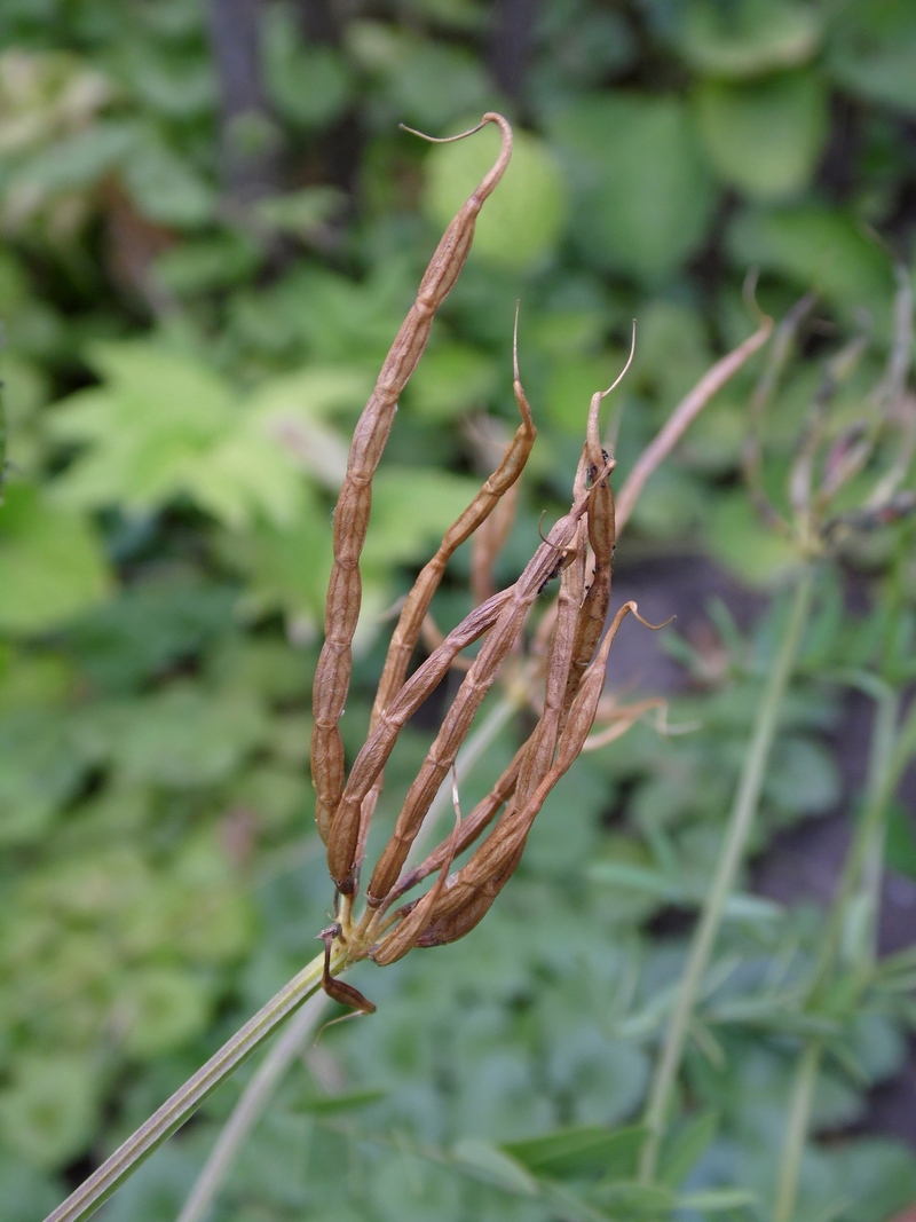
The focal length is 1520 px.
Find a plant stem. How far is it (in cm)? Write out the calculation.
Position in the image: (724, 873)
Opposite edges: (640, 1175), (811, 569)
Span in the image = √((811 - 640)² + (1175 - 569)²) = 630 px
Actual span ≈ 6.1 cm
Distance = focal length × actual span / span in the image = 1520 × 6.1 / 630 = 14.7 cm
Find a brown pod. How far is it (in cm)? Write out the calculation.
Position in the image: (361, 494)
Opposite edges: (322, 832), (488, 117)
Span in the image = √((488 - 322)² + (832 - 117)²) = 734 px
Actual span ≈ 4.5 cm
Distance = focal length × actual span / span in the image = 1520 × 4.5 / 734 = 9.3 cm
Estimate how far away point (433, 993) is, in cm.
19.9
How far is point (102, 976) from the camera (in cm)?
21.7
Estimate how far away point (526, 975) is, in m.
0.20
